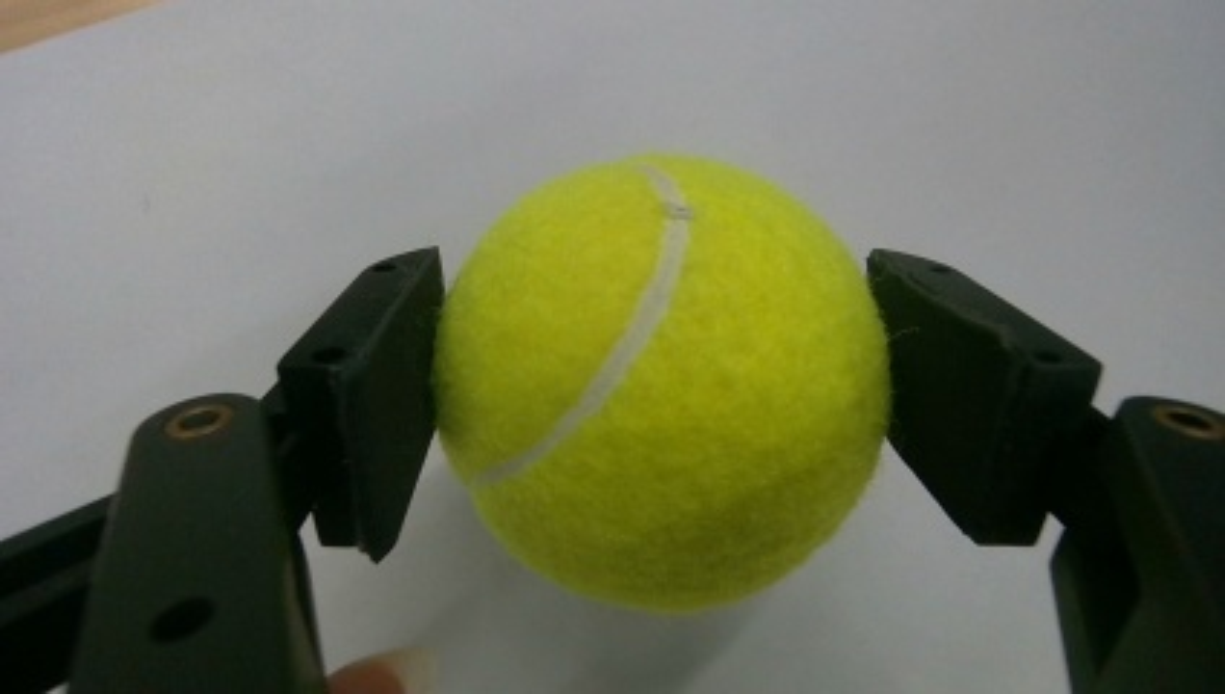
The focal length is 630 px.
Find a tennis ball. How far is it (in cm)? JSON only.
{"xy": [660, 362], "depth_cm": 6.1}
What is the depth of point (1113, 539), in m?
0.066
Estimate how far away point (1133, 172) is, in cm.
20.0
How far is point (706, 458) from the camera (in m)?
0.063
